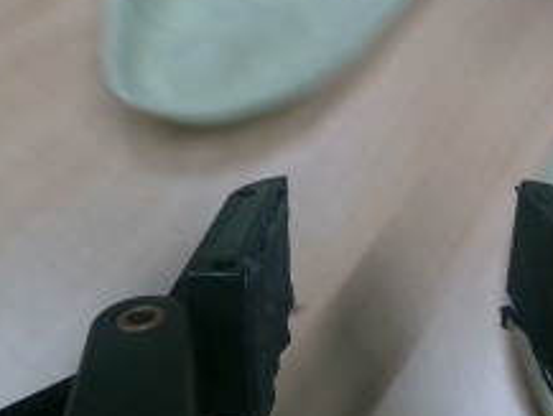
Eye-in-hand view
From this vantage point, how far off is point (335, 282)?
14.0 centimeters
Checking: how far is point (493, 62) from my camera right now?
16.4 centimeters
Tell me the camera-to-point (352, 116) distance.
15.7 centimeters
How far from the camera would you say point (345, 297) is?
13.8 centimeters
